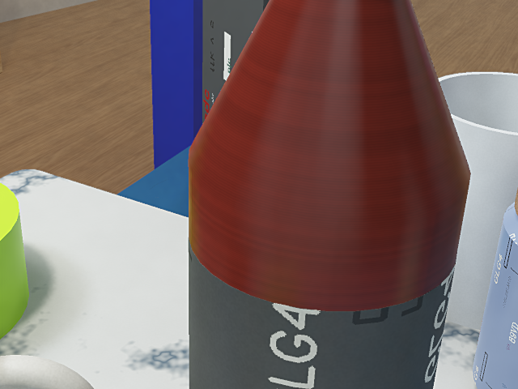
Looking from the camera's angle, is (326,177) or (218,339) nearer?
(326,177)

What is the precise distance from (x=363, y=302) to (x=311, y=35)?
5.8cm

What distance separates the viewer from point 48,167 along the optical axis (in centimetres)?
198.2

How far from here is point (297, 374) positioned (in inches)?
6.96

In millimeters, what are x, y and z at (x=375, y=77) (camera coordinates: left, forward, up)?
(-24, 159, 24)

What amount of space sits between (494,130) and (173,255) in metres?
0.18

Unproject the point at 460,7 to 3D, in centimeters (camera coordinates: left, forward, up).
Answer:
(-95.6, 369.5, 88.7)

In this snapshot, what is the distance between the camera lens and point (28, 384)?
22.7 cm

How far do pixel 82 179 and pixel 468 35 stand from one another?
6.481 ft

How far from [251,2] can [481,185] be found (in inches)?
6.56

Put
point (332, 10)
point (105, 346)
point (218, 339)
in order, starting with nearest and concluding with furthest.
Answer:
point (332, 10) < point (218, 339) < point (105, 346)

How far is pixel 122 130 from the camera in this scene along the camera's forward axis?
2211 mm

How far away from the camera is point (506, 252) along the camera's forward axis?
0.30 m

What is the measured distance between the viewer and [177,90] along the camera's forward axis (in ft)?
4.66

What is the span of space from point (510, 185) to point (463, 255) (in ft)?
0.14

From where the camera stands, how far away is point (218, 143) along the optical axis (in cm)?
17.2

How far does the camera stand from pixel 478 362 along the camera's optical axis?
0.33 m

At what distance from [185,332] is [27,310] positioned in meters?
0.08

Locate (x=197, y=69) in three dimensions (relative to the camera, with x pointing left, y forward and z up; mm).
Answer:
(111, 1398, 225)

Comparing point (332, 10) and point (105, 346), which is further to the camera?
point (105, 346)

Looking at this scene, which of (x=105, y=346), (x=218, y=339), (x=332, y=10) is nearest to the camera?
(x=332, y=10)

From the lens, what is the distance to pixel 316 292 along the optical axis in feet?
0.55
